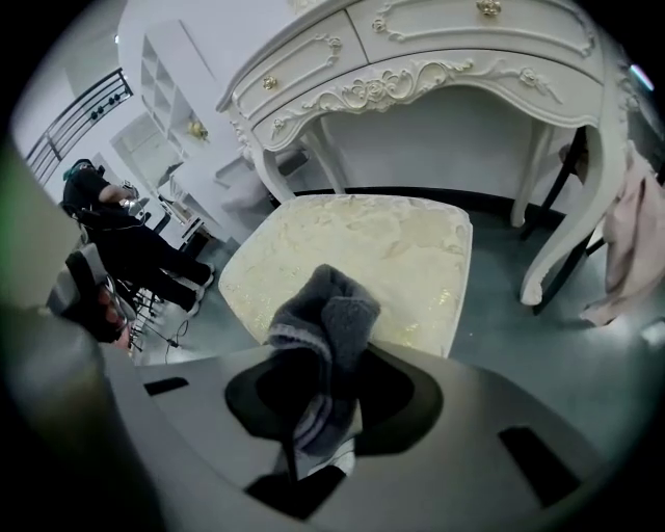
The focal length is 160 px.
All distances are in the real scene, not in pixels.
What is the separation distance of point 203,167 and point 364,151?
0.959 metres

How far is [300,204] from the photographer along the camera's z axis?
0.896 ft

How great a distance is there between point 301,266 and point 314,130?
767 millimetres

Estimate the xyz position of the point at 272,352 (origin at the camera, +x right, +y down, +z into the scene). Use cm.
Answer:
(-3.5, 5.1, 7.8)

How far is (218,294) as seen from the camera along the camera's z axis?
3.575ft

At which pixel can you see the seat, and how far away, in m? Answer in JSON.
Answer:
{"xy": [395, 249], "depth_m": 0.146}

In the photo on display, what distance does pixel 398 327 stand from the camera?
11.0 centimetres

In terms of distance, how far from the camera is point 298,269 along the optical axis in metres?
0.174

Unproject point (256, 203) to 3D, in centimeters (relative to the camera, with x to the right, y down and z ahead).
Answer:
(-34.6, -25.9, 62.0)

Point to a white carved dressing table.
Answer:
[416, 63]

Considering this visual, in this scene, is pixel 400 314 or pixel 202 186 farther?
pixel 202 186

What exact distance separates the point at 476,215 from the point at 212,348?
1.731 m

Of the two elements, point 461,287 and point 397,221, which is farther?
point 397,221

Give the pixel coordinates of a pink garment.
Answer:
[623,249]

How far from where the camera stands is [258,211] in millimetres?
1087

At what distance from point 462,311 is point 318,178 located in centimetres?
106.8

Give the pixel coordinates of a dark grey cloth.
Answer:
(321, 323)

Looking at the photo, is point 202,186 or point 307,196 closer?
point 307,196

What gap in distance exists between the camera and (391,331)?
0.113 m

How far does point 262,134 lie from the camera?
1.189 feet

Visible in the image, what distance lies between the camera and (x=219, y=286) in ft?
0.779
